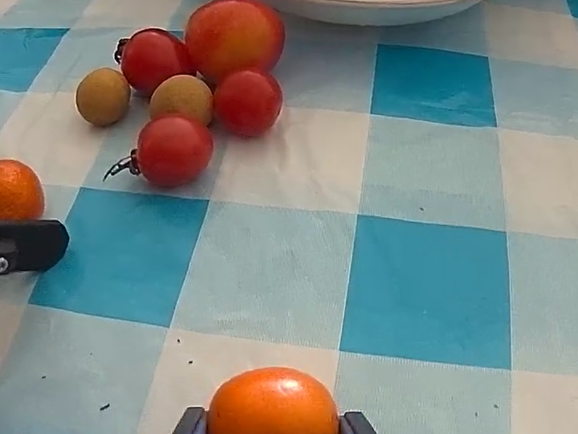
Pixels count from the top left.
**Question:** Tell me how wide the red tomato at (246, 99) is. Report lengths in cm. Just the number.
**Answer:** 2.9

